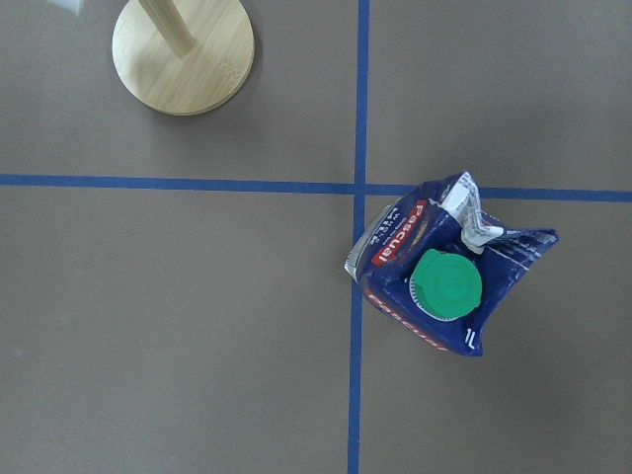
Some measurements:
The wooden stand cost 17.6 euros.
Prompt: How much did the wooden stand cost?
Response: 17.6 euros

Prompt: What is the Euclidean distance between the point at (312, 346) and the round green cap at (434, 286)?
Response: 0.214 m

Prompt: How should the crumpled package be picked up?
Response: Gently, without squeezing it hard.

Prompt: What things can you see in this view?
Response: A crumpled blue carton with a green cap and a round wooden base with a post, on a grey surface with blue lines.

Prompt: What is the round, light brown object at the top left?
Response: It is a round wooden base with a post standing on it.

